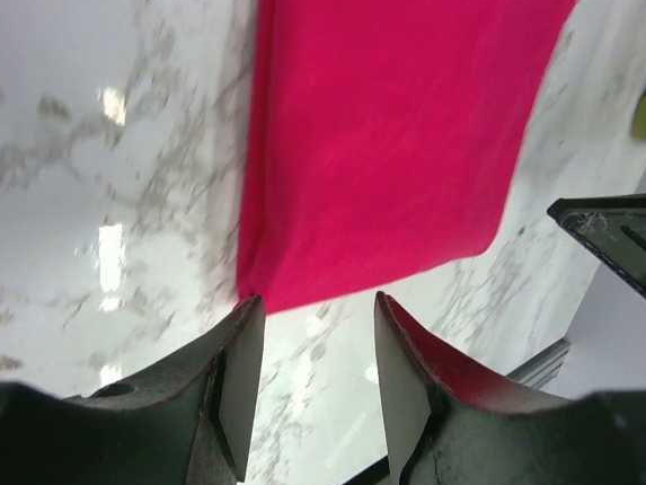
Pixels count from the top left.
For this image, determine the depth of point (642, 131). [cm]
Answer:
49.8
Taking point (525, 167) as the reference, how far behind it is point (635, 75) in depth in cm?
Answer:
8.2
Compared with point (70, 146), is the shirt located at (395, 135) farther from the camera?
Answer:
Yes
